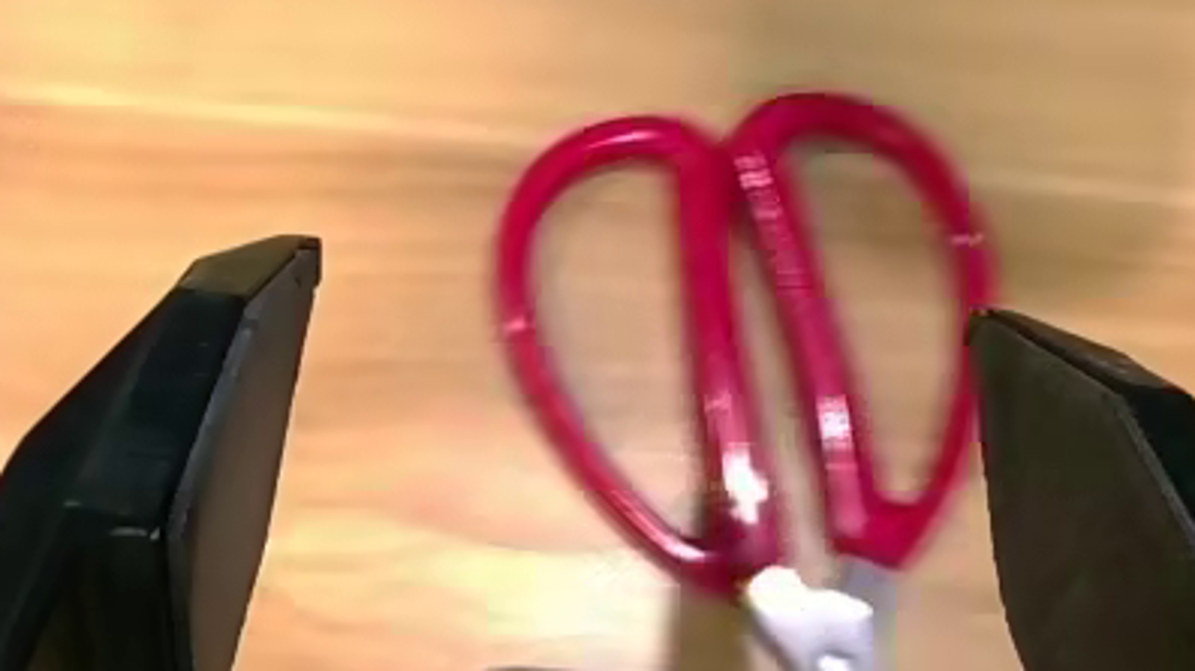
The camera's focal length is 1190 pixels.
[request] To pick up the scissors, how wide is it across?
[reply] Approximately 0.089 m
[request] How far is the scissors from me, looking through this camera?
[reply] Approximately 0.213 m
